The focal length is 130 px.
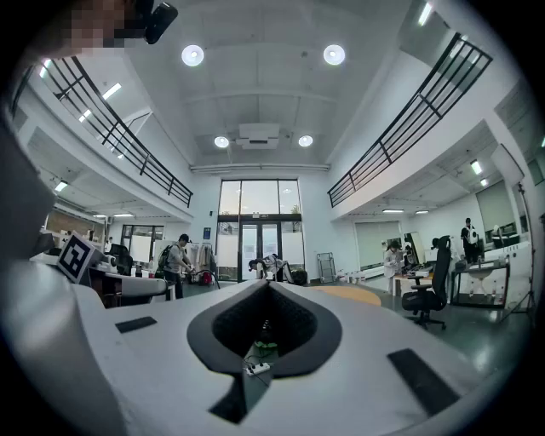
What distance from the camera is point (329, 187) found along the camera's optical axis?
196.93 inches

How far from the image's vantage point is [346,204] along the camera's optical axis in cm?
360.2

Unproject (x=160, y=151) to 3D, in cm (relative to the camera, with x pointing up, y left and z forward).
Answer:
(194.6, 318.3, 282.6)

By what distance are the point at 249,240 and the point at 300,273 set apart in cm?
211.6

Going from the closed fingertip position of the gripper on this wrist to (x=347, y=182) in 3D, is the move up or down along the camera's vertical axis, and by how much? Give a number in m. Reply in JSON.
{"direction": "up", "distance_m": 1.192}

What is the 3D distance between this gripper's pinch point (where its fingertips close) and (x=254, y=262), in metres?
2.47

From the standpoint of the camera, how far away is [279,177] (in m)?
5.20

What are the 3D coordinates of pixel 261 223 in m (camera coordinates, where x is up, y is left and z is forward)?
(-0.217, 0.289, 4.741)

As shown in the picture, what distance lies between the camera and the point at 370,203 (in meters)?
2.78

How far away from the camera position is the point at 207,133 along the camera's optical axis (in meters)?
4.06

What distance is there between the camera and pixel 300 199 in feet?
16.18

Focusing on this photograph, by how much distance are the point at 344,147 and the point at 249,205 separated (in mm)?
4026

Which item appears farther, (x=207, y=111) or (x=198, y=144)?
(x=198, y=144)

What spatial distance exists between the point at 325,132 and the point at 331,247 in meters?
4.40

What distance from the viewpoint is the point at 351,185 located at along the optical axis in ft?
11.63

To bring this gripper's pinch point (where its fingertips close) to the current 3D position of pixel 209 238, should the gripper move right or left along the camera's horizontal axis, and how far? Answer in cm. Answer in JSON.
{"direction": "left", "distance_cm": 212.5}

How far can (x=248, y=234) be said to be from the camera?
463.5cm

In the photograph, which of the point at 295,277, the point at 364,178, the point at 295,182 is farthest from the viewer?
the point at 295,182

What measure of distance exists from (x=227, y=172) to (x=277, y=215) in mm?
2626

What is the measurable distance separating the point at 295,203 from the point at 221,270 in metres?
3.77

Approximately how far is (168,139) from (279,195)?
14.622ft

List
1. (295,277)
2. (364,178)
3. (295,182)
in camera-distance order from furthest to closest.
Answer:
(295,182), (295,277), (364,178)

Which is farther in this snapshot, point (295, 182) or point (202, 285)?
point (295, 182)

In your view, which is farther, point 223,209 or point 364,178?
point 223,209

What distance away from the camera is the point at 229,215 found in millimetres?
4743

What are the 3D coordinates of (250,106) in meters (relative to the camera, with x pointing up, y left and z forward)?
(3.583, 0.602, 3.330)

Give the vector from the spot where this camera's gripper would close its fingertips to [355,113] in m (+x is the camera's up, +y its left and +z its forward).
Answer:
(2.917, -2.369, 2.451)
